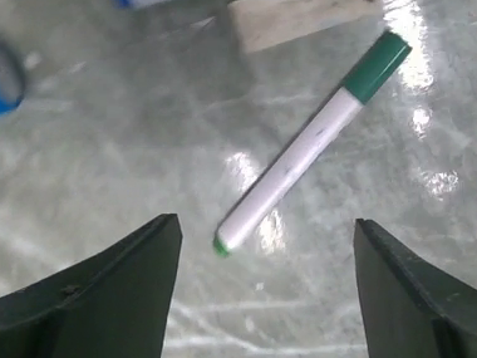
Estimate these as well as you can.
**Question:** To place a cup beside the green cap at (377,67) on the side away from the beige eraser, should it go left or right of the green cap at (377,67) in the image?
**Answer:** right

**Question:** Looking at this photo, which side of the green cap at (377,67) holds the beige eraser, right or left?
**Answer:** left

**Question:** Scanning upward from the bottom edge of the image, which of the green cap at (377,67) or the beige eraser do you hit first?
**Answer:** the green cap

